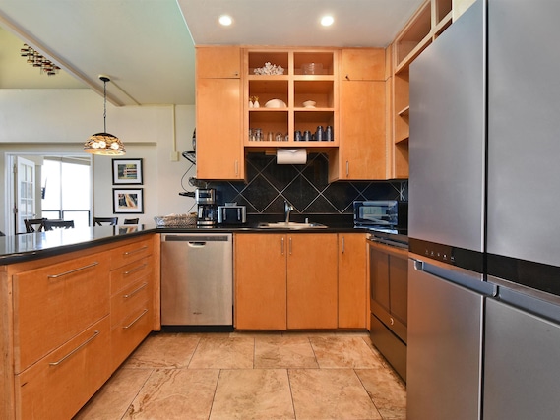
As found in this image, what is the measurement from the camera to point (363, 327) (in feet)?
7.22

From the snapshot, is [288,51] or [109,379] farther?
[288,51]

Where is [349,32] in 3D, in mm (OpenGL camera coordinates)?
(556, 1423, -2168)

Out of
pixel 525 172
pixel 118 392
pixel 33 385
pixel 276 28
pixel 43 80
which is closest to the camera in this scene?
pixel 525 172

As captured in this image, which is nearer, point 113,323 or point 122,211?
point 113,323

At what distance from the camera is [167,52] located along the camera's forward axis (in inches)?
102

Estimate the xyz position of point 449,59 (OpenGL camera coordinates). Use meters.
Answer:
(0.56, 0.50, -0.91)

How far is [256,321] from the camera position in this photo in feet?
7.09

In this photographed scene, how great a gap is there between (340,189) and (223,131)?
1305 mm

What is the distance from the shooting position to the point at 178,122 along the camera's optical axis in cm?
389

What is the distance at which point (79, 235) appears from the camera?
1.46 metres

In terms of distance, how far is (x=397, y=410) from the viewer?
1.41 metres

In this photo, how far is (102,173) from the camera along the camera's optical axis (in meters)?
4.20

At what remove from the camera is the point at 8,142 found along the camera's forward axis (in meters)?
3.87

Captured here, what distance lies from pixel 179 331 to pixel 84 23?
2694 millimetres

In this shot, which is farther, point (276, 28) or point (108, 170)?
point (108, 170)

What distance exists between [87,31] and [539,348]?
11.0ft

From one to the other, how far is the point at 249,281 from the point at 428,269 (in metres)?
1.42

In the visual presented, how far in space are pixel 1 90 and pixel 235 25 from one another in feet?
14.0

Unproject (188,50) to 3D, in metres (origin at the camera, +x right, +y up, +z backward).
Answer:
(-0.91, 1.57, -2.59)

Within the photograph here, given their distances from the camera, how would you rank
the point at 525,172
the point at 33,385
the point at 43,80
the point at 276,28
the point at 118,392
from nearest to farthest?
1. the point at 525,172
2. the point at 33,385
3. the point at 118,392
4. the point at 276,28
5. the point at 43,80

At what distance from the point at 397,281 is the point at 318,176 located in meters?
1.39

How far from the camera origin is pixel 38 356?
0.98 meters
